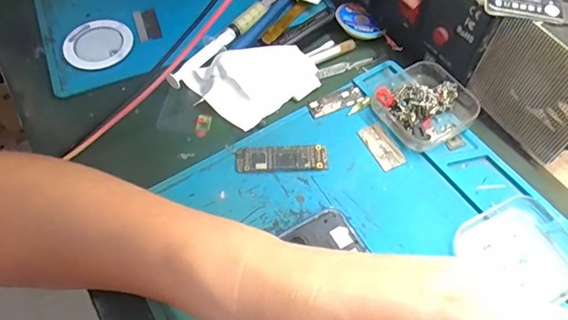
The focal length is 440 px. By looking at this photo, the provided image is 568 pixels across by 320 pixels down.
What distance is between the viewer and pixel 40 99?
34.8 centimetres

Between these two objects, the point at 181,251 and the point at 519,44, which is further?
the point at 519,44

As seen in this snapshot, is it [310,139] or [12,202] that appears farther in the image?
[310,139]

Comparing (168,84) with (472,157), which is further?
(168,84)

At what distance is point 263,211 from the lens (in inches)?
11.72

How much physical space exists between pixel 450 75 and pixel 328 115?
0.314ft

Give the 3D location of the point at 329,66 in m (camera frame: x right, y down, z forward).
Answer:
(0.037, -0.076, 0.364)

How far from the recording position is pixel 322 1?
0.387 m

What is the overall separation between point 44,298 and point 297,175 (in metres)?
0.879

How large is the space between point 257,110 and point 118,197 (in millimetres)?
143

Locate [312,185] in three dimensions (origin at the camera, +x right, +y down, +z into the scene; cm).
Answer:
(1.9, 1.8, 30.7)

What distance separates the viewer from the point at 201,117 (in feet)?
1.112

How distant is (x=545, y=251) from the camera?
27.7 cm

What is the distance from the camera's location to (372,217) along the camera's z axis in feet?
0.968

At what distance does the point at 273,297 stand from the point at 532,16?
8.77 inches

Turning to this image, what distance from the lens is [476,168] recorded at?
31.1cm

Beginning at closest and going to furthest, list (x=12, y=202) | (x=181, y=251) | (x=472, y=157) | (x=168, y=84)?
(x=181, y=251) < (x=12, y=202) < (x=472, y=157) < (x=168, y=84)

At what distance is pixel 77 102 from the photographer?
352 mm

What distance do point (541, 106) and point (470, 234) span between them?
3.79 inches

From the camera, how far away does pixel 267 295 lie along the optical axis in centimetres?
17.5

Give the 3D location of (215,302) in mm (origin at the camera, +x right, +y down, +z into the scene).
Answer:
(-28, 59, 183)

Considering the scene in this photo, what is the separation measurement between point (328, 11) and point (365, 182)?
6.26 inches

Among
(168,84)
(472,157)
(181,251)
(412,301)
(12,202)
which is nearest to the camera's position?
(412,301)
